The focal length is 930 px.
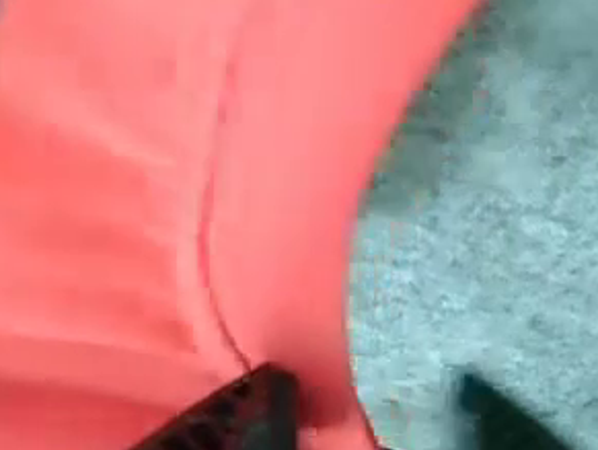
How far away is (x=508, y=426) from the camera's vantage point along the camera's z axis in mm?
118

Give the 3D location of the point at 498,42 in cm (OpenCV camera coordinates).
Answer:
(2.7, -2.5, 12.8)

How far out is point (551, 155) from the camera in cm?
14.5

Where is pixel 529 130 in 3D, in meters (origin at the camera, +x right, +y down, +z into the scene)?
(0.035, -0.014, 0.140)

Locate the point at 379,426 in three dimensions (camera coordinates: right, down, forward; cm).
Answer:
(1.9, 4.8, 21.7)

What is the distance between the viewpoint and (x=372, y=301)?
17.9 centimetres

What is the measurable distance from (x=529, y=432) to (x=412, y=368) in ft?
0.263

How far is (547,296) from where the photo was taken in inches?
6.82

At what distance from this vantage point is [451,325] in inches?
7.19

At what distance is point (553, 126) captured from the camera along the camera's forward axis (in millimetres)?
140

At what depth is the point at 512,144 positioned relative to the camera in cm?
14.3

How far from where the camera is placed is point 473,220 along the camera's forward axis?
158mm

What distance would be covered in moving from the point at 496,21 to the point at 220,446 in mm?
66

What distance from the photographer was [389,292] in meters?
0.176

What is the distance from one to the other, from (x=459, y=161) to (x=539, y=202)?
17mm
